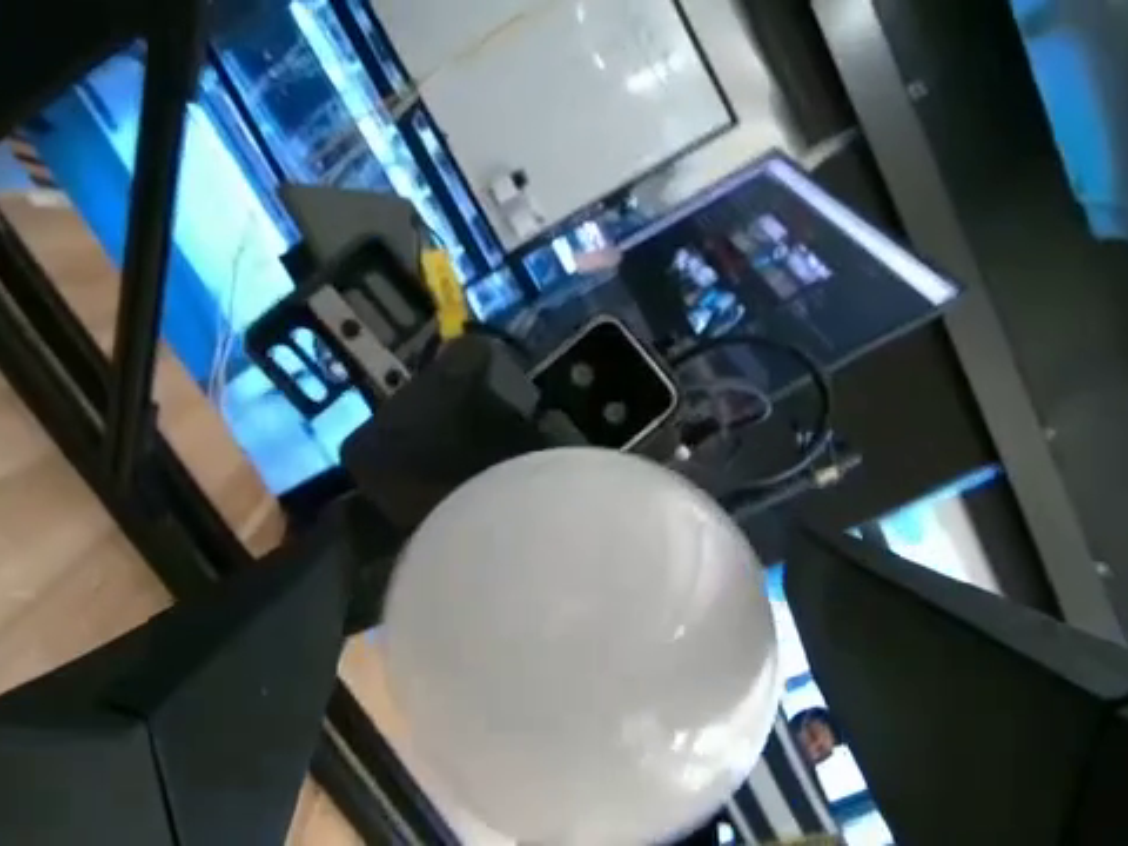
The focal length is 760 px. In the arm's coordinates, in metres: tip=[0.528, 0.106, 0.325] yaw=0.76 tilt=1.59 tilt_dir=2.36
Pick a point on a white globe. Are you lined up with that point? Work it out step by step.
White globe: at (572, 623)
Going straight down, the gripper lands at: (554, 563)
Error right in the image ≈ 0.007 m
Error up in the image ≈ -0.004 m
Image right, in the arm's axes = (cos(yaw), sin(yaw)) = (cos(0.76), sin(0.76)) = (0.725, 0.689)
Image up, in the arm's axes = (-sin(yaw), cos(yaw)) = (-0.689, 0.725)
Move = error right × image right + error up × image up = 0.007 × (0.725, 0.689) + (-0.004) × (-0.689, 0.725) = (0.008, 0.002) m
Target = tip + move = (0.528, 0.106) + (0.008, 0.002) = (0.536, 0.108) m
Length of the move = √(0.008² + 0.002²) = 0.008 m
Lined up (within 0.02 m)? 0.008 < 0.02, so yes
